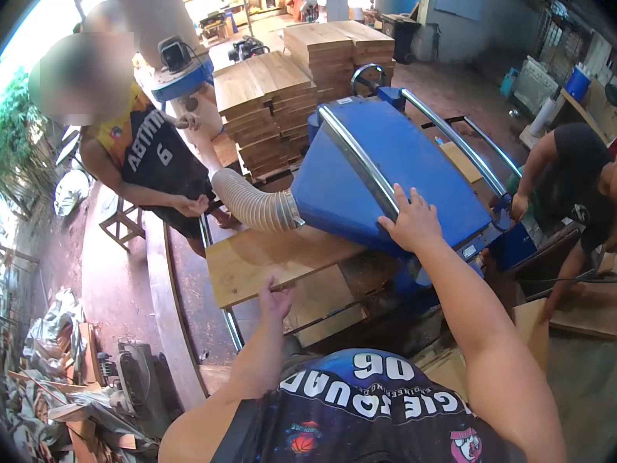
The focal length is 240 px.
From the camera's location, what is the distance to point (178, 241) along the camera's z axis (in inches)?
66.94

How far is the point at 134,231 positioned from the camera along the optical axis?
65.78 inches

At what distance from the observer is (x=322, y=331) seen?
1.11 meters

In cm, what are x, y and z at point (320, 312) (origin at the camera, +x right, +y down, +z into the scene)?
(6.3, 42.8, 120.3)

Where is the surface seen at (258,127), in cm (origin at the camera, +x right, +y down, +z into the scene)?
(-22.8, -47.6, 99.5)

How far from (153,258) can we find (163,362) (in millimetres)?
774

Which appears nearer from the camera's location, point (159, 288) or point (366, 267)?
point (366, 267)

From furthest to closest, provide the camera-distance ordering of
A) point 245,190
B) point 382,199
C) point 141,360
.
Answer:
point 141,360, point 245,190, point 382,199

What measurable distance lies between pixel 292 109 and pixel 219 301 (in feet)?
2.85

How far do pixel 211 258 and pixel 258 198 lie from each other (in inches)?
10.49

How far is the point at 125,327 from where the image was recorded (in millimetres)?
1386

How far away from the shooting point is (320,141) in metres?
0.68

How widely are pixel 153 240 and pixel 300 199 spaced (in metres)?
1.53

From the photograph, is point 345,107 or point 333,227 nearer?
point 333,227

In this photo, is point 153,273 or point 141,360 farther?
point 153,273

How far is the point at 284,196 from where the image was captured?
0.59m

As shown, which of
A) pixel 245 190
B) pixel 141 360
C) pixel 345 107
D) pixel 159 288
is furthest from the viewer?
pixel 159 288

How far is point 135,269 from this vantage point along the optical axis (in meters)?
1.56

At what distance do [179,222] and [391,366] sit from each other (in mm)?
1066

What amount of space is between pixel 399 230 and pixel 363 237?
105 mm

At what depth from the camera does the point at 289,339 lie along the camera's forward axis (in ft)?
4.06

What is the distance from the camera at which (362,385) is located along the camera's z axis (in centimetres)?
28.2

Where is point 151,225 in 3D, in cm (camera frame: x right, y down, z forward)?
(-128.3, -6.4, 162.7)
